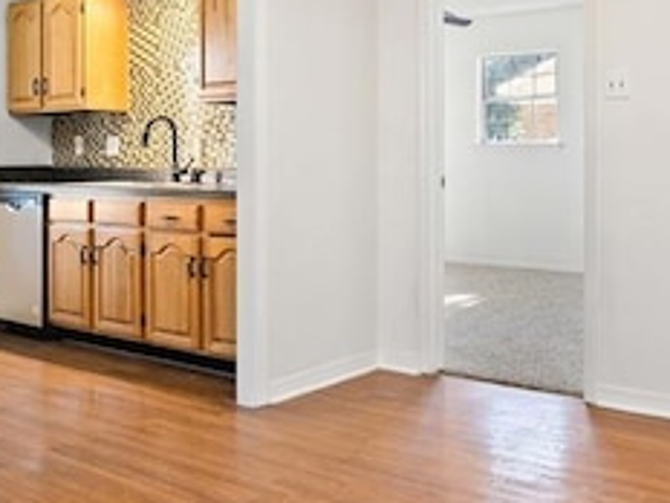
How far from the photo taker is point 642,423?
336cm

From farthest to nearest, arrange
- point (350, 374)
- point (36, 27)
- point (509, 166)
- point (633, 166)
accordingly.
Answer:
1. point (509, 166)
2. point (36, 27)
3. point (350, 374)
4. point (633, 166)

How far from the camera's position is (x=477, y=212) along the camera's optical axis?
838cm

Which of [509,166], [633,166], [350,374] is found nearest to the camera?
[633,166]

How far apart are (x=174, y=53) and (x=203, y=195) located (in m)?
1.71

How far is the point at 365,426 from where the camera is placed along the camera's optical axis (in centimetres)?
351

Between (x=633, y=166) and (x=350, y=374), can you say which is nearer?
(x=633, y=166)

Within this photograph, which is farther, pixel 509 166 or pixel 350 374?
pixel 509 166

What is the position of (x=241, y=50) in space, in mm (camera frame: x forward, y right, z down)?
(3816, -401, -913)

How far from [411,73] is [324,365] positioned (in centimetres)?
151

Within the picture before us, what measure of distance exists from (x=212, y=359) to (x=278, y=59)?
1631mm

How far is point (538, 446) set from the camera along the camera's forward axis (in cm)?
315

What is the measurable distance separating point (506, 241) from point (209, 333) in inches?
177

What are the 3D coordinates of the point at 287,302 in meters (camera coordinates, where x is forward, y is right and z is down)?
(3.99, -0.19, 0.22)

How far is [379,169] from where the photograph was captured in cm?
441

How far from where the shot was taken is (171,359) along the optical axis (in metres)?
4.85

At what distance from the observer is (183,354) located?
186 inches

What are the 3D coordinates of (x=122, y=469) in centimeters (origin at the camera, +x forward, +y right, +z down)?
(317, -71, 74)

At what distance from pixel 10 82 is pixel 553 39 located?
460 cm

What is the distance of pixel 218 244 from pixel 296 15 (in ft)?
3.89

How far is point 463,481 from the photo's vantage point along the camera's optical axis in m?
2.86

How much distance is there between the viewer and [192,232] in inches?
175
